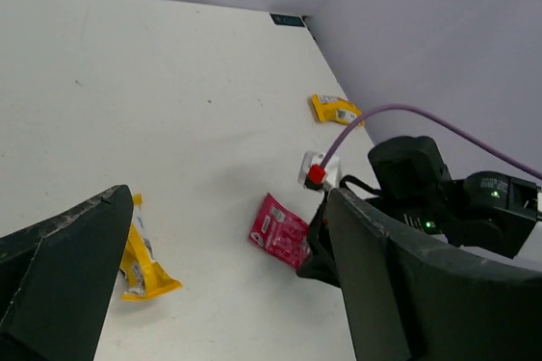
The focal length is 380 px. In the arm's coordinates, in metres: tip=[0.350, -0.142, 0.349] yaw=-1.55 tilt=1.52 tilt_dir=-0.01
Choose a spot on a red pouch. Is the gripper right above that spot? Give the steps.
Red pouch: pixel (279, 227)
Where the gripper would land: (67, 333)
Error right in the picture ≈ 0.257 m
Error up in the picture ≈ 0.170 m
Picture right, in the arm's axes = (cos(yaw), sin(yaw)) = (cos(-1.55), sin(-1.55)) = (0.021, -1.000)
Picture up, in the arm's axes = (-sin(yaw), cos(yaw)) = (1.000, 0.021)
Move = error right × picture right + error up × picture up = 0.257 × (0.021, -1.000) + 0.170 × (1.000, 0.021) = (0.175, -0.253) m
New position = tip + move = (0.350, -0.142) + (0.175, -0.253) = (0.525, -0.395) m
Distance to move = √(0.175² + (-0.253)²) = 0.308 m
Lined up (within 0.02 m)? 0.308 ≥ 0.02, so no
